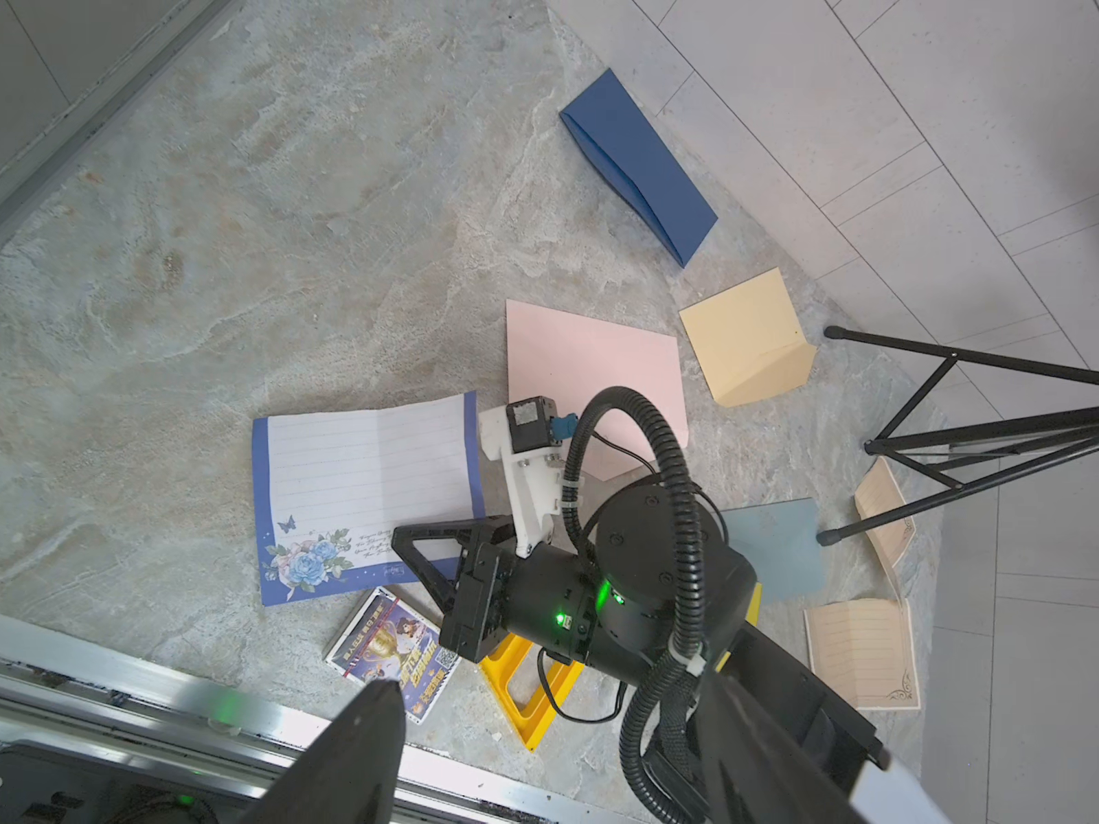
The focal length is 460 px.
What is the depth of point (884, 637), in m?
0.632
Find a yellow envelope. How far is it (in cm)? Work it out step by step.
Pixel: (753, 350)
Opposite edges: (727, 290), (775, 396)
Span in the image = √((775 − 727)² + (396 − 290)²) = 116 px
Real span ≈ 14.4 cm
Depth = focal length × real span ÷ span in the image = 460 × 14.4 ÷ 116 = 57.1 cm
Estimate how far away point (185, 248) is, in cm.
33.1
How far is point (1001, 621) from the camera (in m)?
0.701
